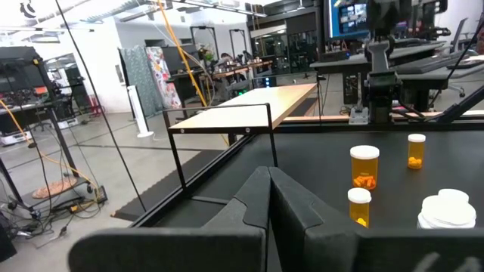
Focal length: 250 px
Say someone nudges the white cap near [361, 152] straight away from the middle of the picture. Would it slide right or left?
right
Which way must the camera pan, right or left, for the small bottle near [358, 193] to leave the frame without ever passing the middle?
left
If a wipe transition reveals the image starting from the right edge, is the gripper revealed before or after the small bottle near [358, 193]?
after
